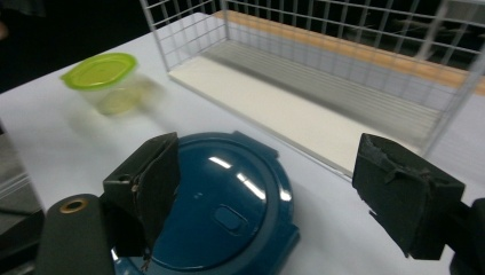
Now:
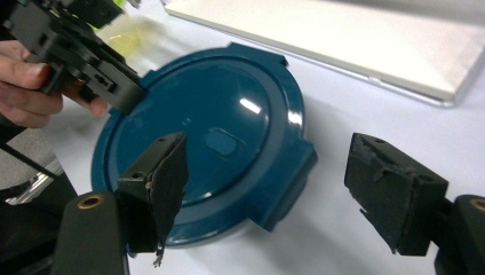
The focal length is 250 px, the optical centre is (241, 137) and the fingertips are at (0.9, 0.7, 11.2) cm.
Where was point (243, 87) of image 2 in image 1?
[245, 172]
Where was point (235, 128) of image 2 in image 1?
[239, 207]
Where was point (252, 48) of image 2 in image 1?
[253, 139]
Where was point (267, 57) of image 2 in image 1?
[265, 150]
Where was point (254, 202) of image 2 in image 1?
[253, 272]
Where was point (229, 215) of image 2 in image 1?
out of view
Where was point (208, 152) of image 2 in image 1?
[216, 225]
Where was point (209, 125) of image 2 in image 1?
[218, 201]
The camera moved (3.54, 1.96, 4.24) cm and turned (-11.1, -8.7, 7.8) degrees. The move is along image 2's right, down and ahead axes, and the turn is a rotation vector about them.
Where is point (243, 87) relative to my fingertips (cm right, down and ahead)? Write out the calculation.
Match in image 1: (245, 172)
Lens distortion: small
With the camera's turn undone = (245, 172) rotated by (11.1, 8.7, -7.8) degrees = (285, 120)
Disparity in x = 285 - 243 = 42 px
Pixels from centre = 285 - 241 = 44 px
Depth = (focal length * move right - pixels from centre * move ahead) / disparity = (250 * 3.54 - 44 * 4.24) / 42 = (885 - 186.56) / 42 = 698.44 / 42 = 16.6 cm
Right of the camera = (x - centre x) * depth / focal length = (243 - 241) * 16.6 / 250 = 0.1 cm
Down from the camera = (y - centre y) * depth / focal length = (87 - 137) * 16.6 / 250 = -3.3 cm
Offset = (right, down, depth) - fingertips = (0.1, -3.3, 16.6) - (0.9, 0.7, 11.2) = (-0.8, -4.0, 5.4) cm
Would the fingertips close on that exact spot? no
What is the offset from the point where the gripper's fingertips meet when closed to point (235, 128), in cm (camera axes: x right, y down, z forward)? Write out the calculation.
Match in image 1: (239, 207)
Lens distortion: small
With the camera's turn undone = (239, 207) rotated by (11.1, 8.7, -7.8) degrees = (283, 155)
Disparity in x = 283 - 235 = 48 px
Pixels from centre = 283 - 241 = 42 px
Depth = (focal length * move right - pixels from centre * move ahead) / disparity = (250 * 3.54 - 42 * 4.24) / 48 = (885 - 178.08) / 48 = 706.92 / 48 = 14.7 cm
Right of the camera = (x - centre x) * depth / focal length = (235 - 241) * 14.7 / 250 = -0.4 cm
Down from the camera = (y - centre y) * depth / focal length = (128 - 137) * 14.7 / 250 = -0.5 cm
Offset = (right, down, depth) - fingertips = (-0.4, -0.5, 14.7) - (0.9, 0.7, 11.2) = (-1.3, -1.2, 3.5) cm
Would the fingertips close on that exact spot? no
